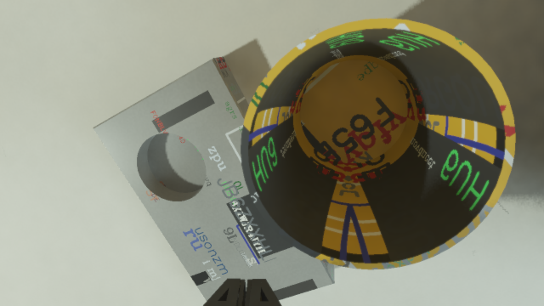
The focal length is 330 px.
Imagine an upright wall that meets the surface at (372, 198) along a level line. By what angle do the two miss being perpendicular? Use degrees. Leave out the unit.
79
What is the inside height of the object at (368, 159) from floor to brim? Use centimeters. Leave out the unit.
4.0
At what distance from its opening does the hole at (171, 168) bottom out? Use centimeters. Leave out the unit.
0.7
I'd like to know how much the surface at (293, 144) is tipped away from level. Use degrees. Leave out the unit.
78
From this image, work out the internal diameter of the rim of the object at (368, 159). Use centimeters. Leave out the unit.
4.5
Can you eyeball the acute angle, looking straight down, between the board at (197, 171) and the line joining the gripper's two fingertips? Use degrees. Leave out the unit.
63
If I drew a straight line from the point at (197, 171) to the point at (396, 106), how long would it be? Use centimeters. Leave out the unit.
6.9
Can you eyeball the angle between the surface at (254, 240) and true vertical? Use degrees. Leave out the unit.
90
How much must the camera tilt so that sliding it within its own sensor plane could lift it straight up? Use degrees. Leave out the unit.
69
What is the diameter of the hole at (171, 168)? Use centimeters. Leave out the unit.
2.4
